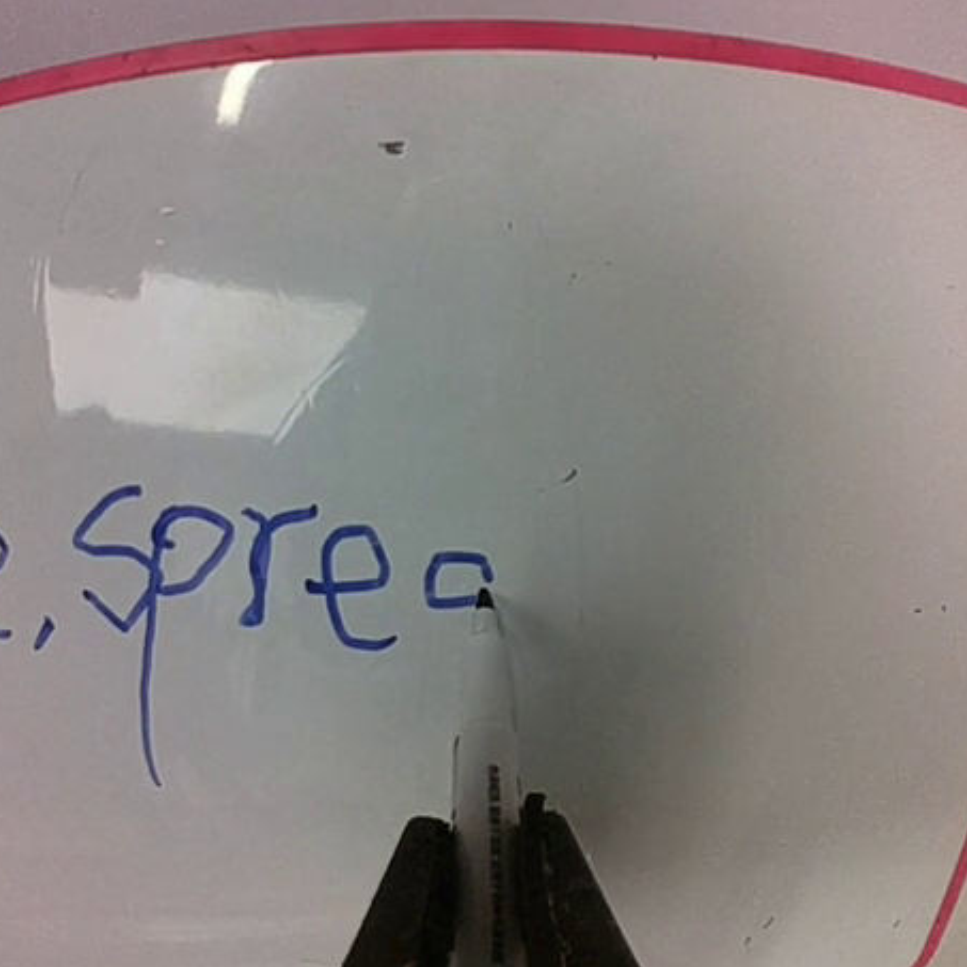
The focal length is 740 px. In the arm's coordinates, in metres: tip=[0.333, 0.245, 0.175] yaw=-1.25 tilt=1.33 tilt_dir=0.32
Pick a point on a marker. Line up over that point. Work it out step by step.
Marker: at (485, 795)
Spot straight below the gripper: (497, 846)
Gap right in the image ≈ -0.002 m
Gap up in the image ≈ 0.006 m
Image right, in the arm's axes = (cos(yaw), sin(yaw)) = (cos(-1.25), sin(-1.25)) = (0.315, -0.949)
Image up, in the arm's axes = (-sin(yaw), cos(yaw)) = (0.949, 0.315)
Move = gap right · image right + gap up · image up = -0.002 · (0.315, -0.949) + 0.006 · (0.949, 0.315) = (0.005, 0.004) m
Goal = tip + move = (0.333, 0.245) + (0.005, 0.004) = (0.338, 0.249) m
Length of the move = √(0.005² + 0.004²) = 0.006 m
Lined up before the move (within 0.02 m)? 0.006 < 0.02, so yes
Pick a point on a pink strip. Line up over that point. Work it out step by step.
Pink strip: at (408, 37)
Spot straight below the gripper: (497, 846)
Gap right in the image ≈ -0.017 m
Gap up in the image ≈ 0.104 m
Image right, in the arm's axes = (cos(yaw), sin(yaw)) = (cos(-1.25), sin(-1.25)) = (0.315, -0.949)
Image up, in the arm's axes = (-sin(yaw), cos(yaw)) = (0.949, 0.315)
Move = gap right · image right + gap up · image up = -0.017 · (0.315, -0.949) + 0.104 · (0.949, 0.315) = (0.093, 0.049) m
Goal = tip + move = (0.333, 0.245) + (0.093, 0.049) = (0.426, 0.294) m
Length of the move = √(0.093² + 0.049²) = 0.105 m
Lined up before the move (within 0.02 m)? 0.105 ≥ 0.02, so no
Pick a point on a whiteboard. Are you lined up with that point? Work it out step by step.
Whiteboard: at (660, 336)
Spot straight below the gripper: (497, 846)
Gap right in the image ≈ 0.031 m
Gap up in the image ≈ 0.079 m
Image right, in the arm's axes = (cos(yaw), sin(yaw)) = (cos(-1.25), sin(-1.25)) = (0.315, -0.949)
Image up, in the arm's axes = (-sin(yaw), cos(yaw)) = (0.949, 0.315)
Move = gap right · image right + gap up · image up = 0.031 · (0.315, -0.949) + 0.079 · (0.949, 0.315) = (0.085, -0.005) m
Goal = tip + move = (0.333, 0.245) + (0.085, -0.005) = (0.418, 0.240) m
Length of the move = √(0.085² + (-0.005)²) = 0.085 m
Lined up (within 0.02 m)? 0.085 ≥ 0.02, so no
